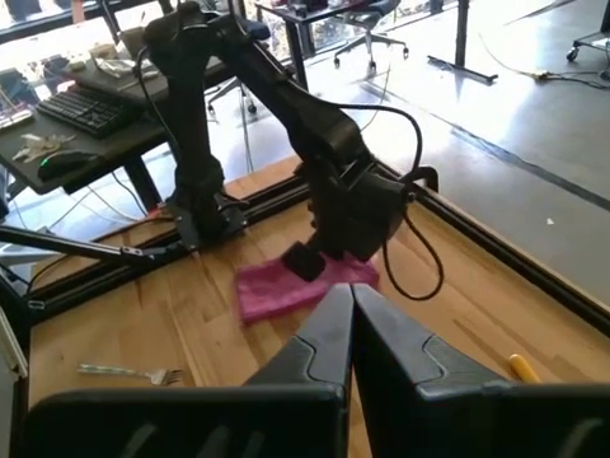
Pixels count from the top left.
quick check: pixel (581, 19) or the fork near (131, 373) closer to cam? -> The fork near (131, 373).
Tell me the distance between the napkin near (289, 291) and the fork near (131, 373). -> 0.27 m.
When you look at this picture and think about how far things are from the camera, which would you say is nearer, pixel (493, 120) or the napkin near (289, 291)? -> The napkin near (289, 291).
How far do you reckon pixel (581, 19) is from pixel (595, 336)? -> 4.44 m.
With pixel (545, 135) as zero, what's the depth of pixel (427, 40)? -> 1.55 m.
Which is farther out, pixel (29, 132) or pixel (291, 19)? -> Pixel (291, 19).
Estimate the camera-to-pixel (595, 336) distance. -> 0.53 m.
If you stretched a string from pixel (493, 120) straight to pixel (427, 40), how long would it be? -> 1.72 m.
